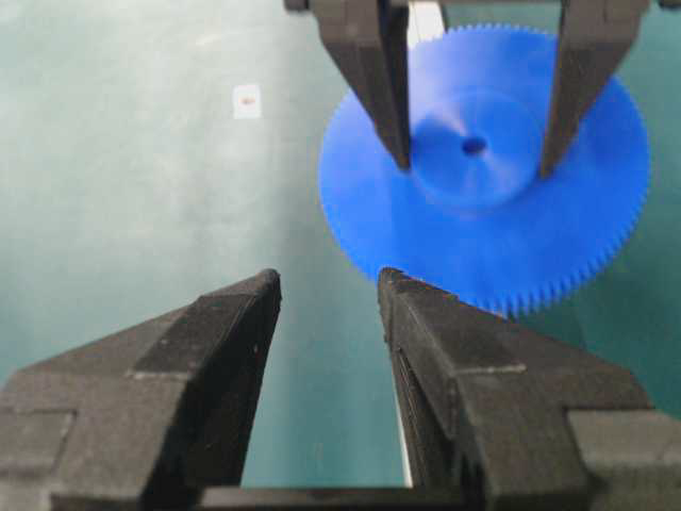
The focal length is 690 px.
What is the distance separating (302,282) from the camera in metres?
0.397

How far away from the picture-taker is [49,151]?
46.8cm

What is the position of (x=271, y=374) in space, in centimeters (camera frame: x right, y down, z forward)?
(-3.4, 5.8, 36.9)

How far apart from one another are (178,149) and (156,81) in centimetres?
7.0

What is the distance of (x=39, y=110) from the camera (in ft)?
1.607

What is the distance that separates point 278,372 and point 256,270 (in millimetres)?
66

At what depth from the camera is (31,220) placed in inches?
17.22

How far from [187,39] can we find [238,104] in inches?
3.27

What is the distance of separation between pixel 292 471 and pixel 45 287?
0.187 meters

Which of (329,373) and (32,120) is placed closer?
(329,373)

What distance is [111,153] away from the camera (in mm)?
462

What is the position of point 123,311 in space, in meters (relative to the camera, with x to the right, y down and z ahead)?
(-0.122, 0.026, 0.397)

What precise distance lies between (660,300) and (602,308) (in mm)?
31

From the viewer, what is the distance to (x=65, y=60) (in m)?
0.516

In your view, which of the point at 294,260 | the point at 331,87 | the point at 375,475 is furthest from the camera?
the point at 331,87

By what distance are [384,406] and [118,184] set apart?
0.744ft

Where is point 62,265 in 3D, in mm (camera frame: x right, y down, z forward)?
(-165, 0, 417)

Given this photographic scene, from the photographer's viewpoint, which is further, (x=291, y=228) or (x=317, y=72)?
(x=317, y=72)

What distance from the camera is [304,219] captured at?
42.0 centimetres

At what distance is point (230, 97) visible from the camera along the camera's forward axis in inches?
18.93

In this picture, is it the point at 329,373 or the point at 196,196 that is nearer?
the point at 329,373

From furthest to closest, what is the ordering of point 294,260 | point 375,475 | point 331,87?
point 331,87, point 294,260, point 375,475

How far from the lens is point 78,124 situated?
1.573ft
